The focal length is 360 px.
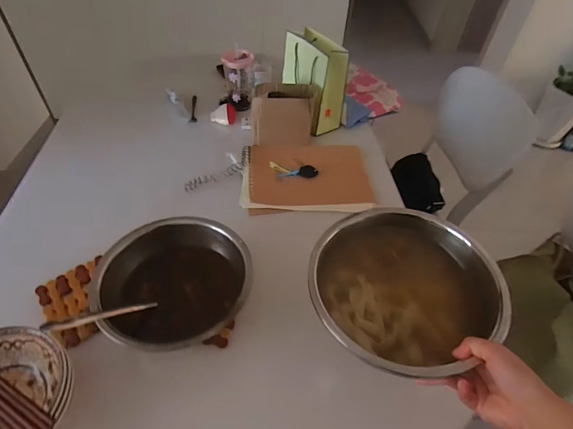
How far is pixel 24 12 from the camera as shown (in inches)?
73.09

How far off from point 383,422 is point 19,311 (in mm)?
674

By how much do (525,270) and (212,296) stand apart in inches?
29.58

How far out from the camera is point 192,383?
629 mm

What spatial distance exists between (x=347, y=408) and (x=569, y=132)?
97.57 inches

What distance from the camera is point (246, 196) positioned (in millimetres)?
804

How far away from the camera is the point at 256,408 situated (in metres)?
0.645

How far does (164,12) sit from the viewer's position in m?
1.676

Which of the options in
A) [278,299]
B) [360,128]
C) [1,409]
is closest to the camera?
[1,409]

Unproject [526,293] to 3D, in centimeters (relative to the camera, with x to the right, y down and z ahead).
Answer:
(59.1, 19.4, 86.2)

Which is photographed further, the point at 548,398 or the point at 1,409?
the point at 1,409

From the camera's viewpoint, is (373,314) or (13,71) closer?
(373,314)

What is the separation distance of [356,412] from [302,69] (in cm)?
80.7

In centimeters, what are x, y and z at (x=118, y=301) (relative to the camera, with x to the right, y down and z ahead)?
(-26.0, 13.6, 56.6)

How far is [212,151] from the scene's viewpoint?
3.244ft

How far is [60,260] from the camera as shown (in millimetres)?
772

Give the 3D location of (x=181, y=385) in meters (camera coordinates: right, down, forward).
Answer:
(-0.180, 0.295, 0.623)

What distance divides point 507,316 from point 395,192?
45.8cm

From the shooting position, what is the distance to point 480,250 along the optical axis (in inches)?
19.39

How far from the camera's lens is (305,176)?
859 mm

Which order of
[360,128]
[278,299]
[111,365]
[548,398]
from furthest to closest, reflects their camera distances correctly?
[360,128] → [278,299] → [111,365] → [548,398]

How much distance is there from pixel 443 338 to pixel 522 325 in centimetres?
57.1

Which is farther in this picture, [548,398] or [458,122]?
[458,122]
